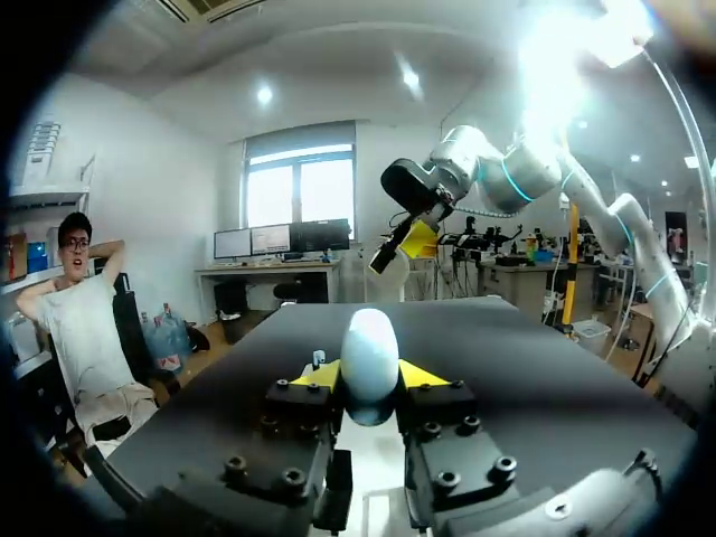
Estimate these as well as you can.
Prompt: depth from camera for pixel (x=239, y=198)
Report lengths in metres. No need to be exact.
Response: Its depth is about 2.7 m.

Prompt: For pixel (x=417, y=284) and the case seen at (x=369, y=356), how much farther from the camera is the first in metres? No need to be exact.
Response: It's 2.4 m deeper.

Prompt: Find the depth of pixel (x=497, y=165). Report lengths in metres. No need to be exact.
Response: Around 0.4 m.

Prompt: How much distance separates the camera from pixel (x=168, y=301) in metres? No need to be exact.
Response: About 1.7 m from the camera.

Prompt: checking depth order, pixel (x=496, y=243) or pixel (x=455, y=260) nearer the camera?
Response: Pixel (x=496, y=243) is nearer the lens.

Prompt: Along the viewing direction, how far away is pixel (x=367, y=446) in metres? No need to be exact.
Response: Somewhere near 0.2 m.

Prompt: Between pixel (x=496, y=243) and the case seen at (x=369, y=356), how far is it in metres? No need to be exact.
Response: 1.9 m or so.

